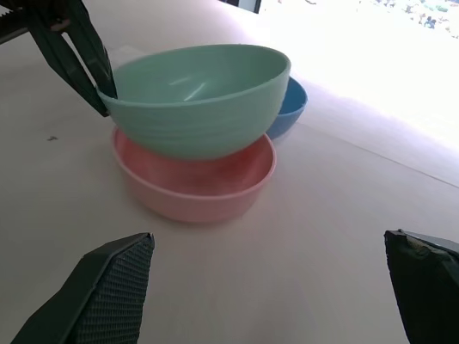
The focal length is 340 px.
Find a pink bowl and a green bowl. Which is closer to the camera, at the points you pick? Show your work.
Pink bowl: pixel (212, 198), depth ≈ 24.7 cm
Green bowl: pixel (161, 115), depth ≈ 20.4 cm
Depths: 20.4 < 24.7
Answer: green bowl
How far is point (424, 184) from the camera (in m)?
0.399
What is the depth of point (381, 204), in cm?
35.5
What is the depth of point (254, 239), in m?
0.278
